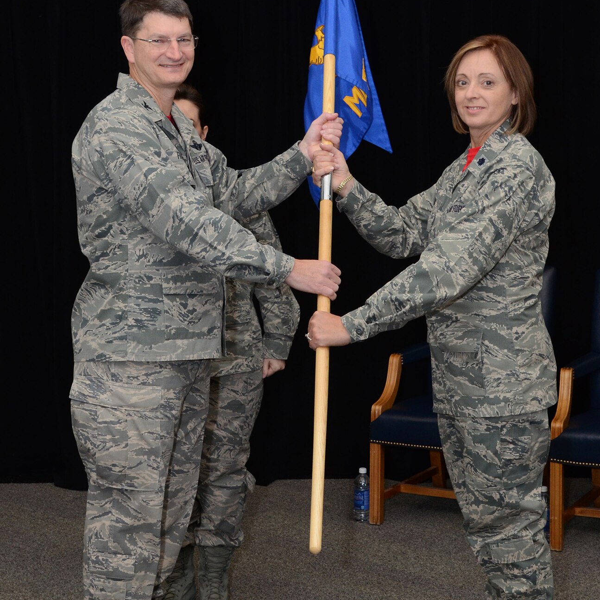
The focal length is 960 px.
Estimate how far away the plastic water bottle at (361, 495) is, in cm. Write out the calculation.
Endpoints: (362, 467), (361, 521)
Actual span ≈ 23.7 cm
Span in the image = √((362 - 361)² + (521 - 467)²) = 54 px
Depth = focal length × actual span / span in the image = 960 × 23.7 / 54 = 421.3 cm
